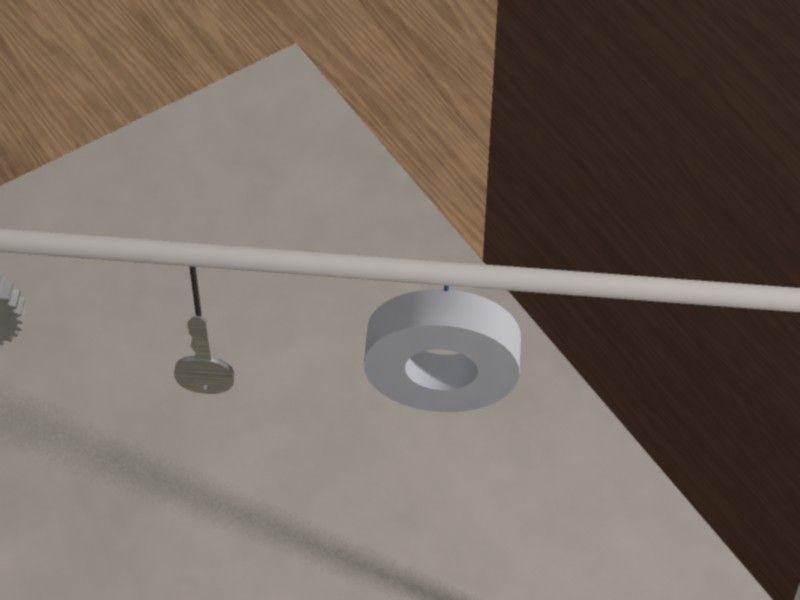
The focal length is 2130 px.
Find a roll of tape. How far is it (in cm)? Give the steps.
Location: (442, 329)
Edge pixels: (365, 347), (519, 353)
Size in the image = sqrt((519 - 365)^2 + (353 - 347)^2) = 154 px
Real size: about 6.7 cm
Distance = focal length * real size / size in the image = 2130 * 6.7 / 154 = 92.7 cm
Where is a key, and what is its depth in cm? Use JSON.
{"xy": [202, 365], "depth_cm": 97.8}
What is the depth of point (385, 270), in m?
0.903
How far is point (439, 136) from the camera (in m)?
2.730
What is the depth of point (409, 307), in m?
0.915
